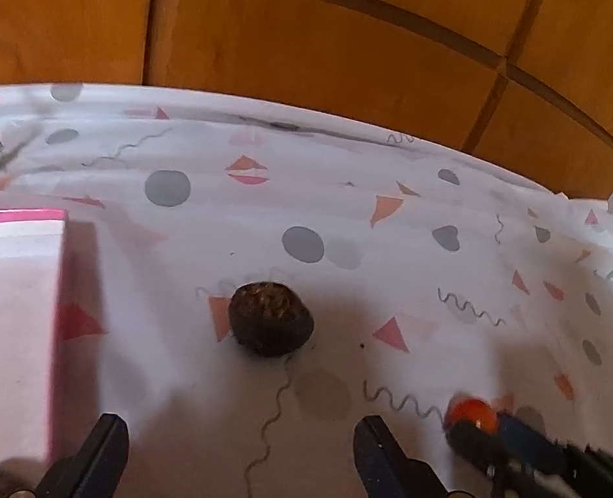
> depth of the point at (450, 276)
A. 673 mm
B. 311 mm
B.
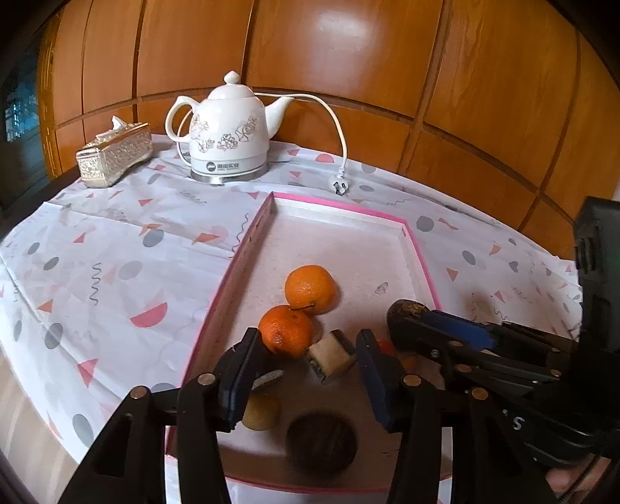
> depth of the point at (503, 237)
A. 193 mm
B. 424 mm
B.
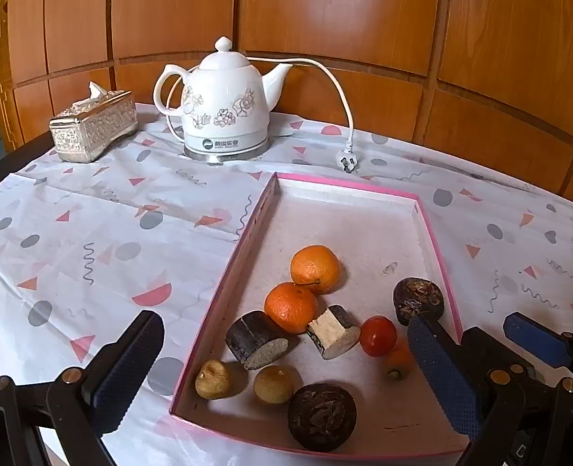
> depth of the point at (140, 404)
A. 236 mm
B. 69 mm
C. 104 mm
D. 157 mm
D.
